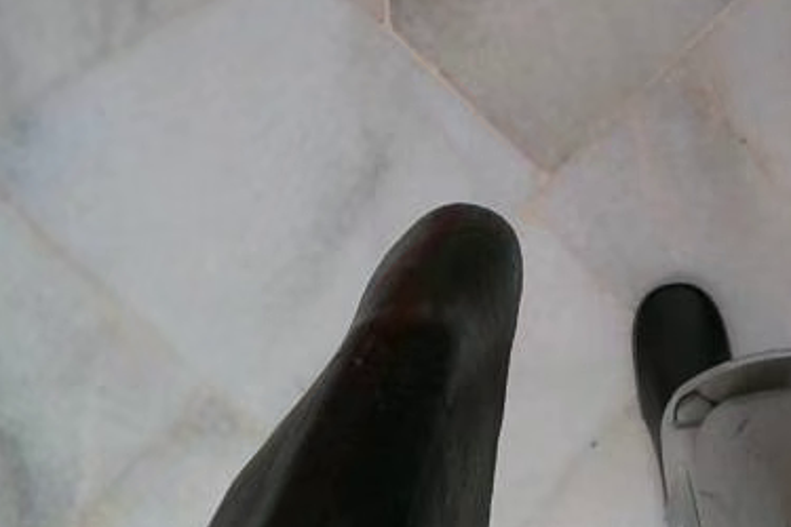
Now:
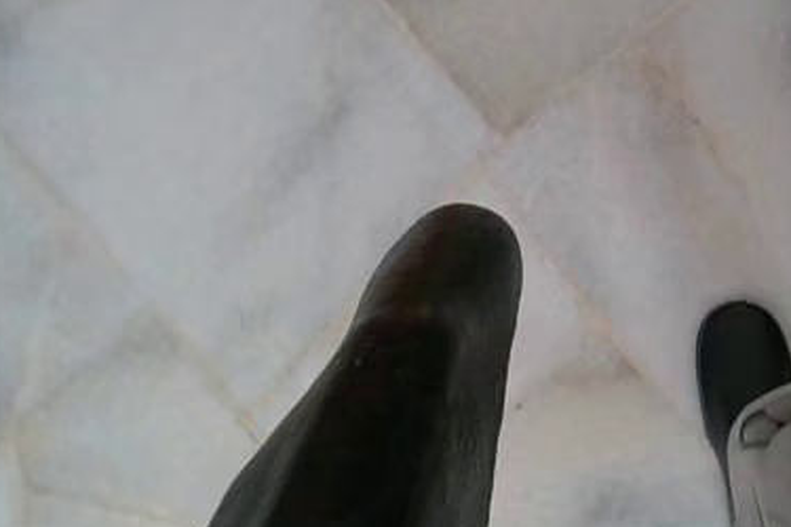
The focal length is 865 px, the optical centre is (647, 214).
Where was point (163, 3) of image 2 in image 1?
[183, 71]
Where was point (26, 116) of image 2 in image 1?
[52, 202]
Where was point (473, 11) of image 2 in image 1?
[505, 51]
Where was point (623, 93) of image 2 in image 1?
[666, 120]
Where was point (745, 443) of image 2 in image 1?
moved
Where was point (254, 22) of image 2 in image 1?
[280, 82]
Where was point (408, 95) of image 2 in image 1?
[447, 143]
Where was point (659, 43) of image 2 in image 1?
[697, 65]
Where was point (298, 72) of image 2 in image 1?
[332, 130]
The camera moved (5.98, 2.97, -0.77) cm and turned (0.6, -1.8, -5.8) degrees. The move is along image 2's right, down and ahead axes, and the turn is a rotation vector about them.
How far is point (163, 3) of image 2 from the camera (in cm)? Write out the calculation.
Match in image 1: (183, 71)
Lens distortion: small
Corrected for the turn = (183, 71) rotated by (-0.6, 1.8, 5.8) degrees = (234, 39)
Parallax in x = 234 - 163 = 71 px
Pixels from centre = 234 - 647 = -413 px
Depth = (focal length * move right - pixels from centre * move ahead) / parallax = (865 * 5.98 - (-413) * (-0.77)) / 71 = (5172.7 - 318.01) / 71 = 4854.69 / 71 = 68.4 cm
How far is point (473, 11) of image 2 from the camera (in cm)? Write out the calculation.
Match in image 1: (505, 51)
Lens distortion: small
Corrected for the turn = (505, 51) rotated by (-0.6, 1.8, 5.8) degrees = (550, 49)
Parallax in x = 550 - 473 = 77 px
Pixels from centre = 550 - 647 = -97 px
Depth = (focal length * move right - pixels from centre * move ahead) / parallax = (865 * 5.98 - (-97) * (-0.77)) / 77 = (5172.7 - 74.69) / 77 = 5098.01 / 77 = 66.2 cm
